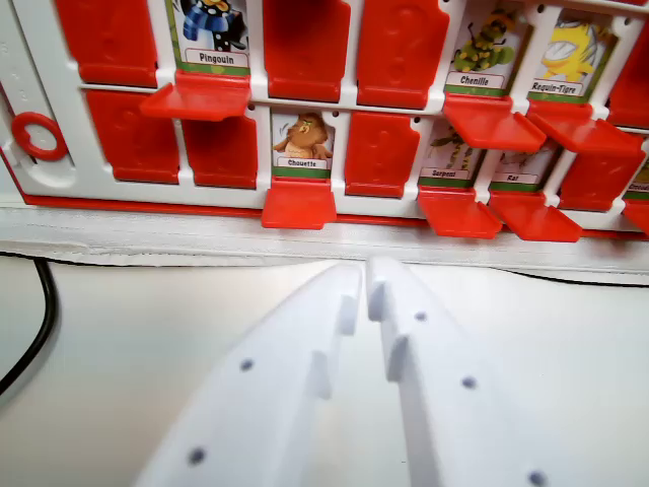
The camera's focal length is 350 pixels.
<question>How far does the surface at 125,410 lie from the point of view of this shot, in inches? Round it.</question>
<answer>roughly 7 inches</answer>
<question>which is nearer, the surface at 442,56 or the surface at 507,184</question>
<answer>the surface at 442,56</answer>
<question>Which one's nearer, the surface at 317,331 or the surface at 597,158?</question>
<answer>the surface at 317,331</answer>
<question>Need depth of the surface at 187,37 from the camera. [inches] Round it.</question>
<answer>roughly 5 inches</answer>
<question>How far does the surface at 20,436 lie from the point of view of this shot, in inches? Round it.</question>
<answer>roughly 6 inches</answer>
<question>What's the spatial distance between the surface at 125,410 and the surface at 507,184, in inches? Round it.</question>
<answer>roughly 8 inches</answer>
